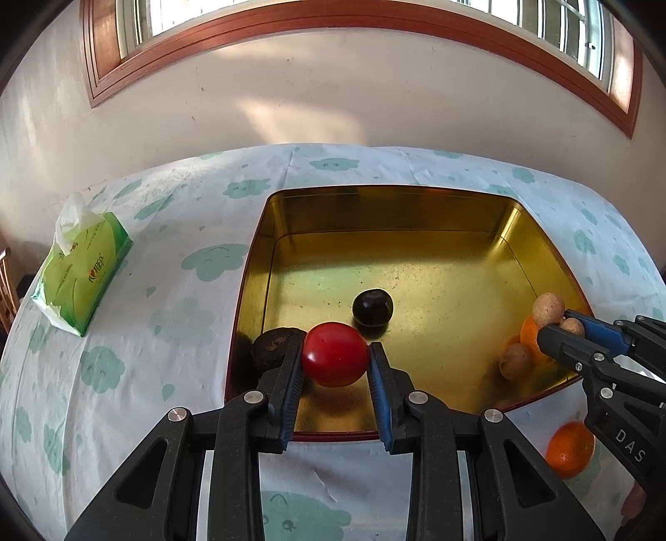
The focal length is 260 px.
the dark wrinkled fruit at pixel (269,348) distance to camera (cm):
13.5
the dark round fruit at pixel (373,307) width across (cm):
2.7
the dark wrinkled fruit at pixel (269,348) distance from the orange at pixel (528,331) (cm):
17.1
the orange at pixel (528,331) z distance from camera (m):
0.139
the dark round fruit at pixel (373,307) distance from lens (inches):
6.3
